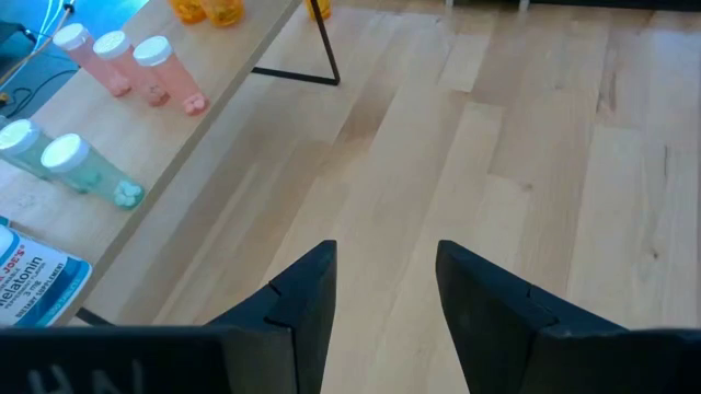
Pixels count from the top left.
Which has less clearance from the photo's bottom edge, the pale green medicine bottle at (71, 159) or the white cap at (154, 49)?
(a) the white cap (b) the pale green medicine bottle
=> b
Suppose someone pokes the pale green medicine bottle at (71, 159) so it slides right in the picture; does it go toward the centre or away from the centre of the frame?
(a) away from the centre (b) toward the centre
=> b
Would tapping the white cap at (154, 49) from the right move it closer to the middle of the image?
(a) yes (b) no
=> b
